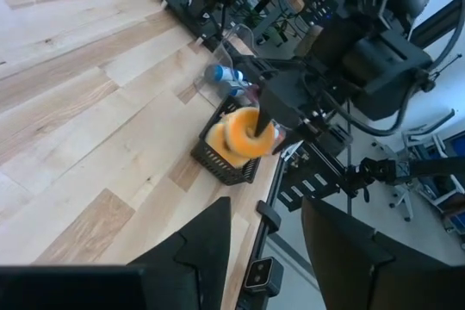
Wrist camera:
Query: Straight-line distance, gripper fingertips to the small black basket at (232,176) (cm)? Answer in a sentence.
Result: The Euclidean distance from the gripper fingertips to the small black basket at (232,176) is 34.6 cm.
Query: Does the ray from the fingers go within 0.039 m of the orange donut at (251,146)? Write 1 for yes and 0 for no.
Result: 0
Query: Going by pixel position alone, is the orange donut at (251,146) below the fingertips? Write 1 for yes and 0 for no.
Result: 0.
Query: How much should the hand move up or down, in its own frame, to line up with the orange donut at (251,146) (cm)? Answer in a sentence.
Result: The up/down offset of the orange donut at (251,146) from the tool axis, in the tool frame, is 7.4 cm down.
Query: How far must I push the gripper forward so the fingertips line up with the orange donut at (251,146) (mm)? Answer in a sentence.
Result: Along the gripper's pointing direction, the orange donut at (251,146) lies ahead of the fingertips by 311 mm.
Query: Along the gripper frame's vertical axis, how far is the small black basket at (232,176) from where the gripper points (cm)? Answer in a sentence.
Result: The up/down offset of the small black basket at (232,176) from the tool axis, in the tool frame, is 12.7 cm down.
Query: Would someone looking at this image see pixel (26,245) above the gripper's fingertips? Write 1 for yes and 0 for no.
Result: 0.
